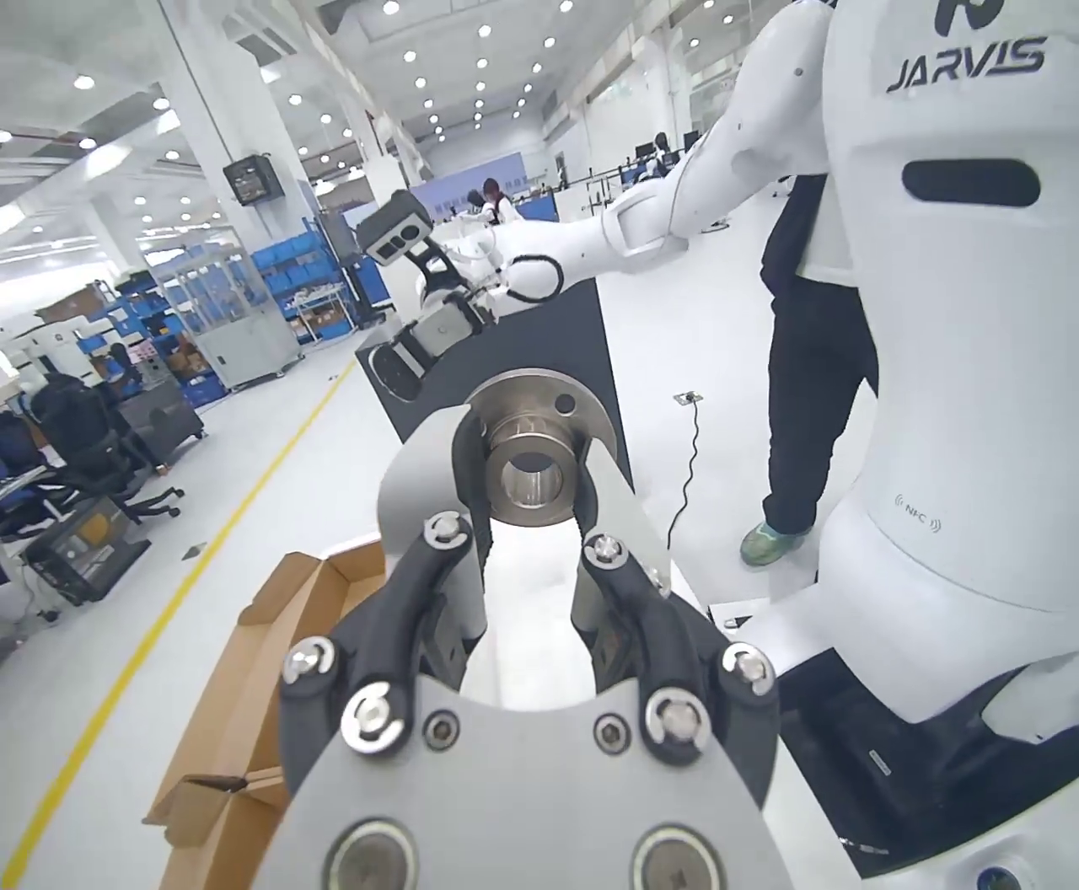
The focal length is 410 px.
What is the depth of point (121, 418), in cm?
333.1
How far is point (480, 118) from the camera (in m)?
6.44
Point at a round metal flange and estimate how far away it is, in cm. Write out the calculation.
Position in the image: (537, 415)
Edge pixels: (531, 368), (562, 520)
Apparent size = sqrt((562 - 531)**2 + (520 - 368)**2) = 155 px
Actual size ~ 5.2 cm
Depth = focal length * actual size / apparent size = 410 * 5.2 / 155 = 13.8 cm
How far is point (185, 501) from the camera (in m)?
3.01
